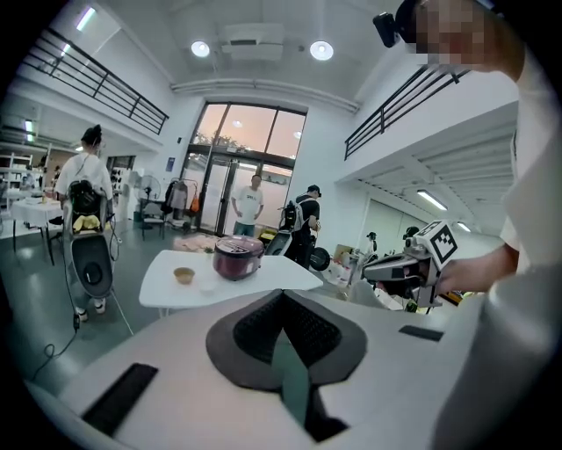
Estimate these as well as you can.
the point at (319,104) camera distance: 3.2 m
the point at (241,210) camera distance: 2.6 m
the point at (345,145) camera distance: 3.3 m
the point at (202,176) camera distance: 3.6 m
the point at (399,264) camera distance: 0.2 m
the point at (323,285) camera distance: 2.6 m
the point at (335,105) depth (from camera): 3.1 m
